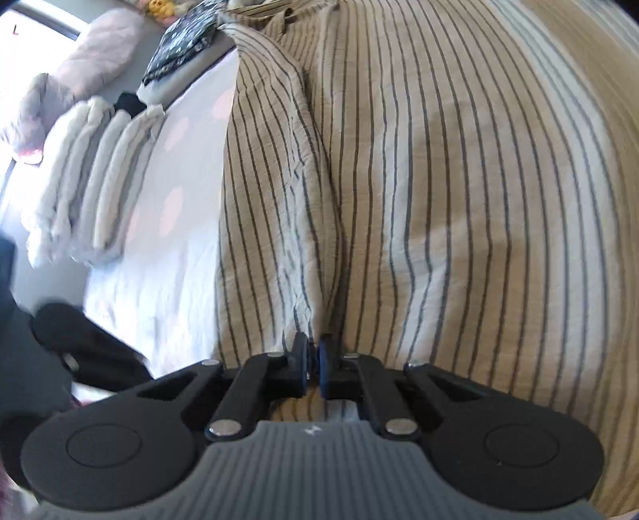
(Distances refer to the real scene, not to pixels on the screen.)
distance the point at column 413, row 451 and the point at column 99, row 141

651 mm

Can you tell how far the point at column 413, row 451 is from the camera?

49 mm

Depth to the point at column 96, row 228, please.

429 mm

Give me the depth of the point at column 205, row 54.

431 mm

does the point at column 99, row 141 exceed 1100 mm in distance from the camera

no

